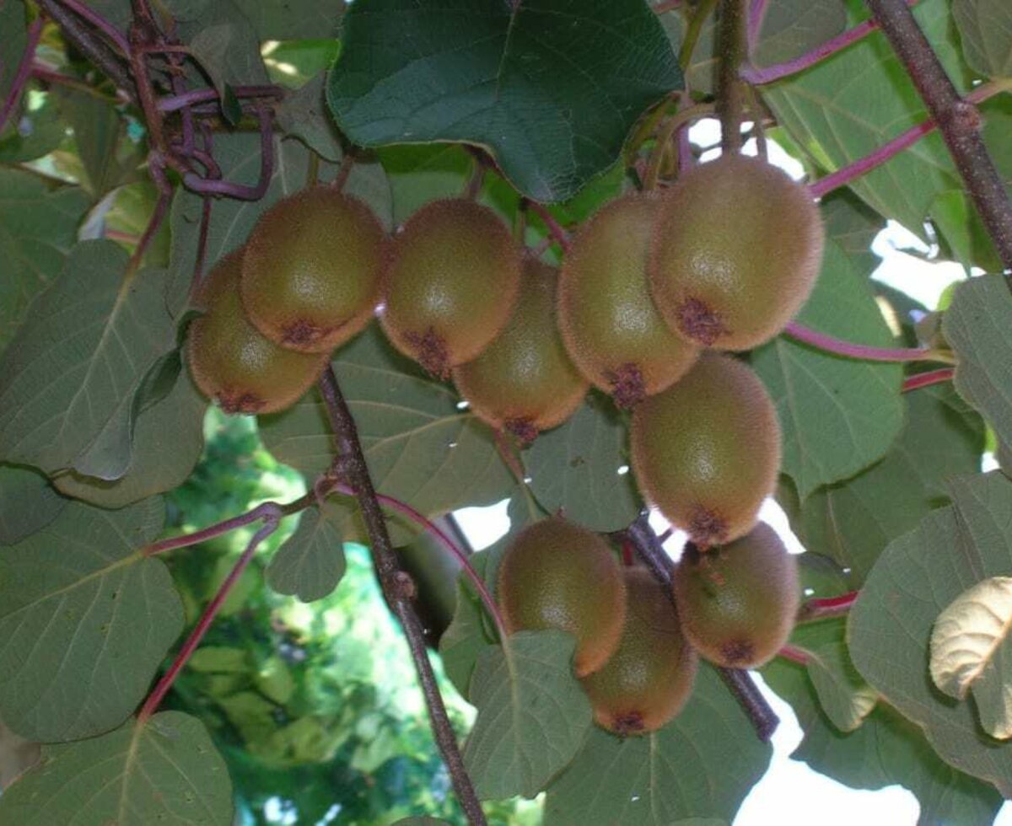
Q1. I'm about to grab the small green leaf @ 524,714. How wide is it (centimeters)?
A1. That'd be about 4 centimeters.

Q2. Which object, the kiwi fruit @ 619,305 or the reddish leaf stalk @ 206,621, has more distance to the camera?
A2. I'd go with the reddish leaf stalk.

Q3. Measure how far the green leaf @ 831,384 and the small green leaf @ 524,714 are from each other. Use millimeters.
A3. Somewhere around 157 millimeters.

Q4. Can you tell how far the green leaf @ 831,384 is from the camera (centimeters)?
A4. The depth is 71 centimeters.

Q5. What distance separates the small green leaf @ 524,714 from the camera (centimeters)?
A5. It's roughly 67 centimeters from the lens.

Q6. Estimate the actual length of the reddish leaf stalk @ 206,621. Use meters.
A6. About 0.09 meters.

